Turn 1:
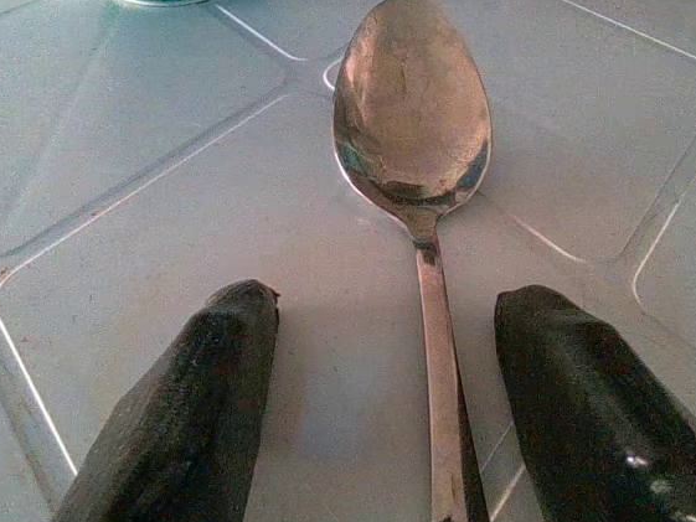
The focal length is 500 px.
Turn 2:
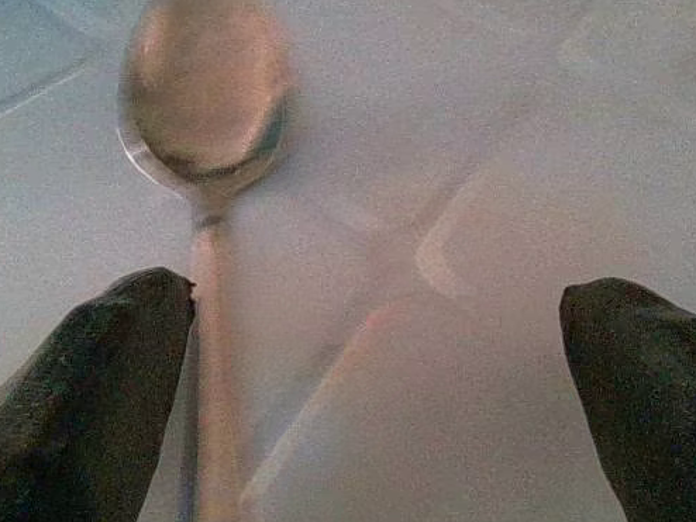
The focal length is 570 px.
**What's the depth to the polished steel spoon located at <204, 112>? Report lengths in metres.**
0.124 m

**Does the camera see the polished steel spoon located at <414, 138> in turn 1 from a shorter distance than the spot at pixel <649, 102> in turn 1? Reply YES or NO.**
YES

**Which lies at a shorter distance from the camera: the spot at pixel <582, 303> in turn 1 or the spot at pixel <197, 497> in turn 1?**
the spot at pixel <197, 497> in turn 1

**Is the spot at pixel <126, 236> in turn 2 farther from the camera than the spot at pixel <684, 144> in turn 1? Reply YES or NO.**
NO

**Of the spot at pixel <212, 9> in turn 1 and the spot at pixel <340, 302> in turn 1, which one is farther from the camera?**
the spot at pixel <212, 9> in turn 1

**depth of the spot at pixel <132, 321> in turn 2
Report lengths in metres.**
0.077 m

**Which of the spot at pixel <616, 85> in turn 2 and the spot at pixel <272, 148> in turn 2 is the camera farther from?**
the spot at pixel <616, 85> in turn 2

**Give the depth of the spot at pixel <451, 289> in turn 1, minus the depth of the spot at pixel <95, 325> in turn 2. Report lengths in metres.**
0.035 m

